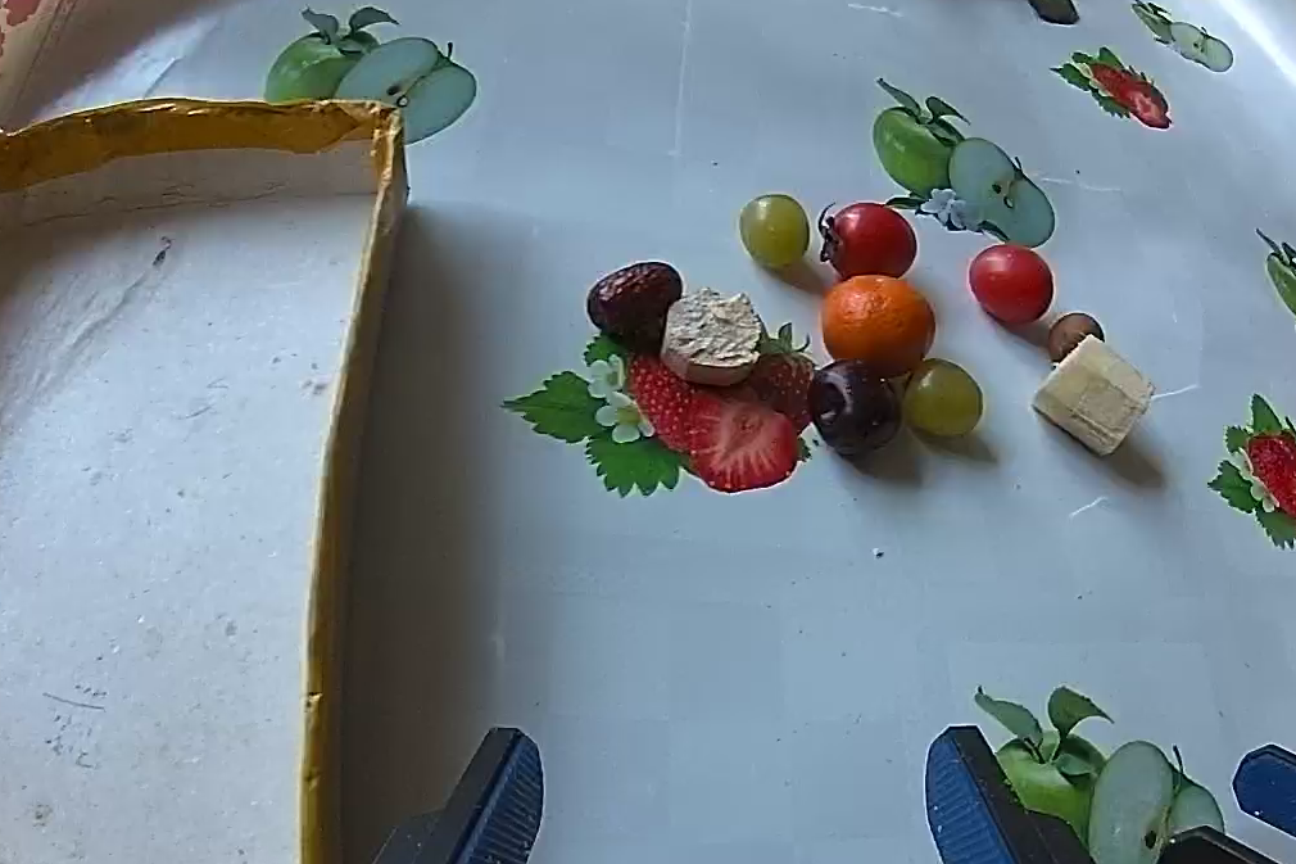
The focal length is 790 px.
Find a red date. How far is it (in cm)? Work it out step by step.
Location: (634, 297)
Edge pixels: (616, 343), (647, 262)
Apparent size = √((647 - 616)² + (343 - 262)²) = 87 px
Actual size ≈ 2.6 cm
Depth = focal length × actual size / apparent size = 790 × 2.6 / 87 = 23.6 cm
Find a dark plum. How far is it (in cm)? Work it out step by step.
Location: (852, 406)
Edge pixels: (855, 363), (855, 460)
Apparent size = 460 - 363 = 97 px
Actual size ≈ 2.8 cm
Depth = focal length × actual size / apparent size = 790 × 2.8 / 97 = 22.8 cm
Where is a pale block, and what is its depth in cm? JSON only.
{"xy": [1093, 397], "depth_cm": 24.1}
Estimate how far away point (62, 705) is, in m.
0.15
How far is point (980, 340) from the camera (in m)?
0.28
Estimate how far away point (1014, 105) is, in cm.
34.0
